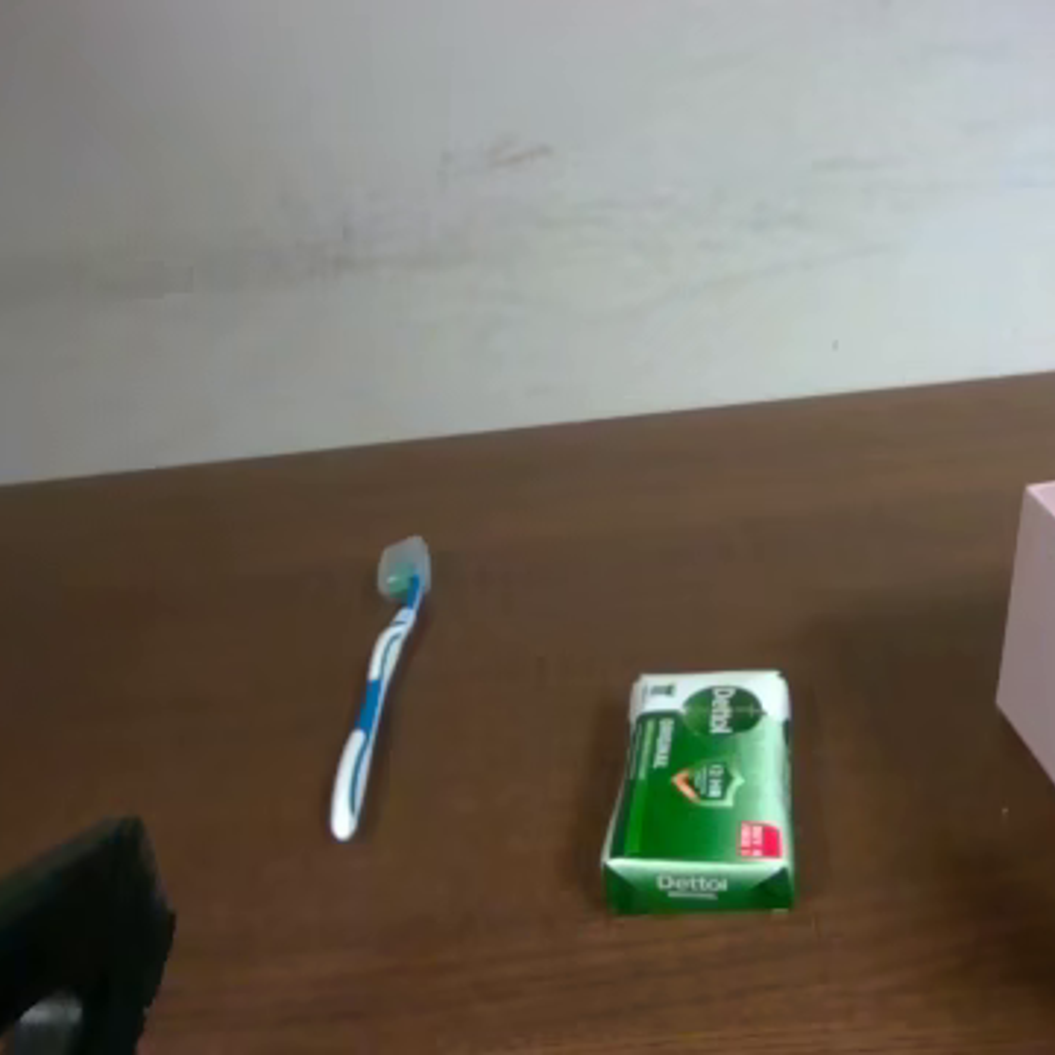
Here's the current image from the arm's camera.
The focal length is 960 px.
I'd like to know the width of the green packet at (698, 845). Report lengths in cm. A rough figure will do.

5

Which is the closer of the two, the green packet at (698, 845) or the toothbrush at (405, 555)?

green packet

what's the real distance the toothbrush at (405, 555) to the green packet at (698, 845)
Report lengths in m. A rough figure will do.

0.25

